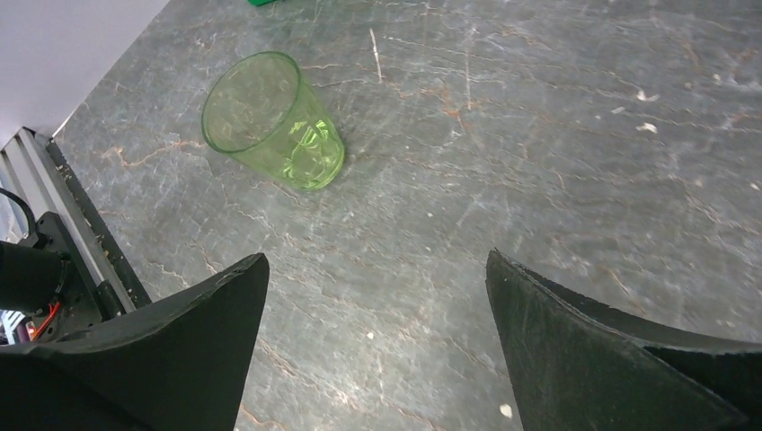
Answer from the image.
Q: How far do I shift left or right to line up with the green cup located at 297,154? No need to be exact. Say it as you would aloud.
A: left six centimetres
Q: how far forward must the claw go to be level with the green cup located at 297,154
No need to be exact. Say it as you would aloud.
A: thirteen centimetres
